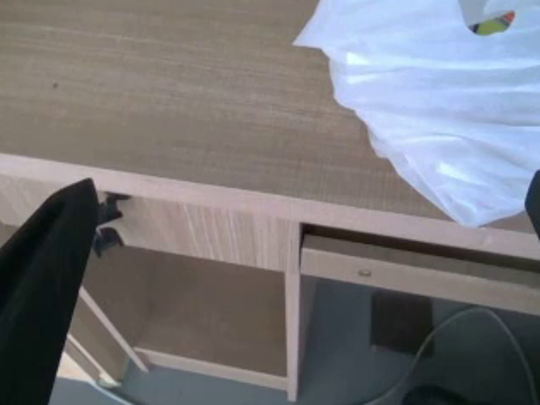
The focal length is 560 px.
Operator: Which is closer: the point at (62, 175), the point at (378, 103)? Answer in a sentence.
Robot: Pretty sure it's the point at (378, 103).
